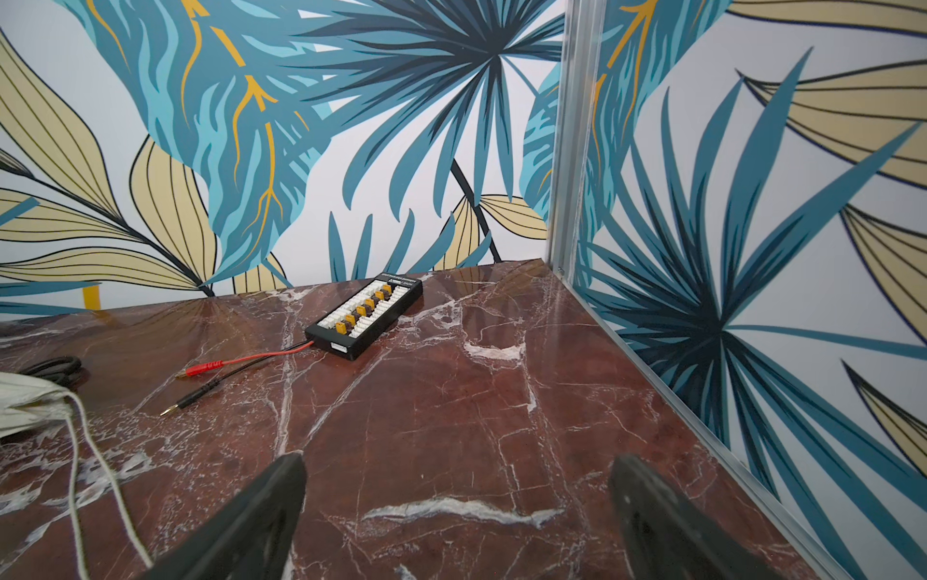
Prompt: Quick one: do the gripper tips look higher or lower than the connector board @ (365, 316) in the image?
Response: lower

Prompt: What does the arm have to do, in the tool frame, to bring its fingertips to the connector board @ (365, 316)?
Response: left by 0.109 meters, then down by 0.114 meters, then forward by 0.264 meters

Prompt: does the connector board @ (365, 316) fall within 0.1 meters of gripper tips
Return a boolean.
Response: false

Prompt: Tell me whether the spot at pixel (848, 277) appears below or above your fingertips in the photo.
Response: above

